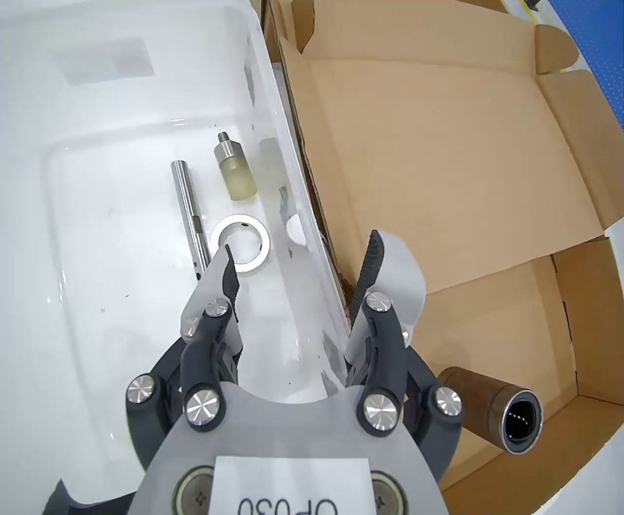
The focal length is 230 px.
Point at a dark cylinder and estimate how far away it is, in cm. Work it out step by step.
Position in the image: (487, 400)
Opposite edges: (479, 436), (497, 379)
Size in the image = √((497 - 479)² + (436 - 379)²) = 60 px
Actual size ≈ 5.0 cm
Distance from the camera = focal length · actual size / size in the image = 230 · 5.0 / 60 = 19.2 cm
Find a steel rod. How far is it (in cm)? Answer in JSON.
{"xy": [186, 205], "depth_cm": 20.0}
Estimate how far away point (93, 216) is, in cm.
18.6
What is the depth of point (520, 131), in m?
0.22
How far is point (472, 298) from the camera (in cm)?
24.7
